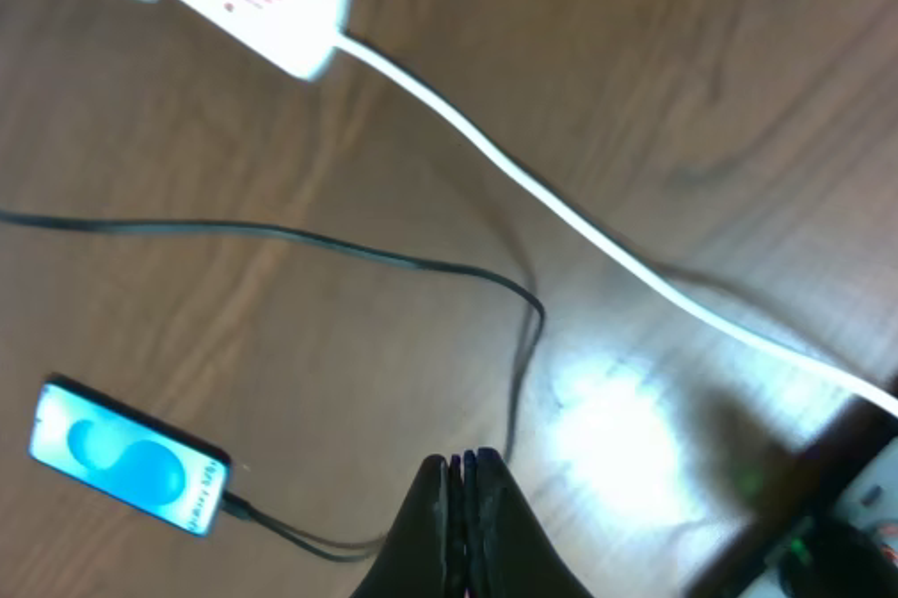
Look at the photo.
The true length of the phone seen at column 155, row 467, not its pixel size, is 0.16 m.
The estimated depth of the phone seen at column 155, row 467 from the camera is 0.44 m.
